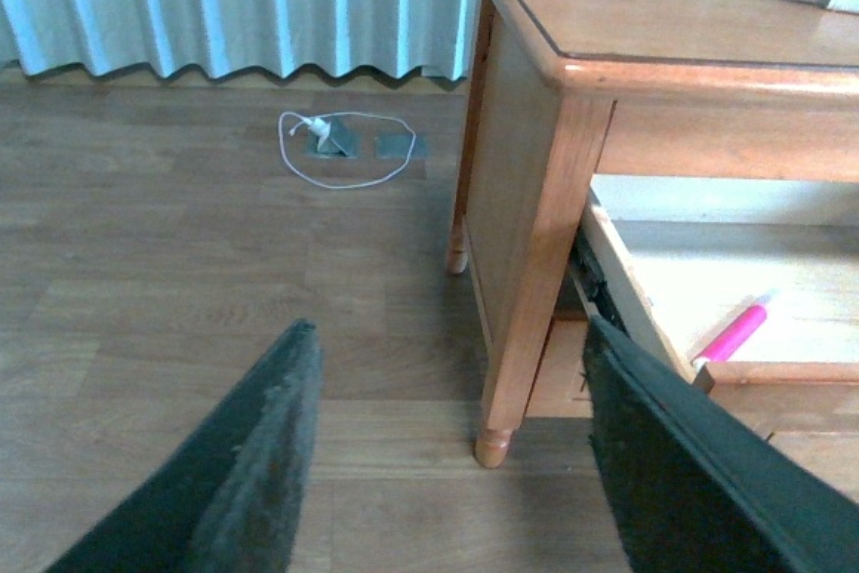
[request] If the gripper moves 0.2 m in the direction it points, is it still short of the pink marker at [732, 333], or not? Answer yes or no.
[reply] yes
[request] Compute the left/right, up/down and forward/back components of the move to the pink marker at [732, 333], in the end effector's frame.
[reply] right by 10.1 in / down by 9.1 in / forward by 10.6 in
